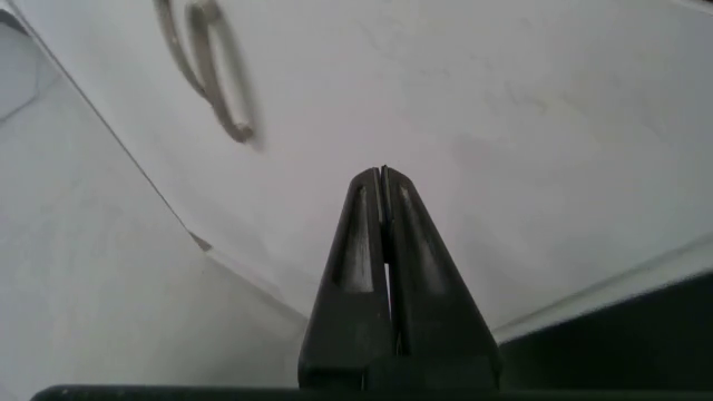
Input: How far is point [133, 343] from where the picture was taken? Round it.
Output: 0.83 m
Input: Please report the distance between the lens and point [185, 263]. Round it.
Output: 0.93 m
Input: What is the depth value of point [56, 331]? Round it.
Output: 0.85 m
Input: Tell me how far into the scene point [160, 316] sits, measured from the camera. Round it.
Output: 0.87 m
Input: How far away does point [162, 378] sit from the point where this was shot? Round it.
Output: 0.80 m
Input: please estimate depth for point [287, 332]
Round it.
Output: 0.85 m
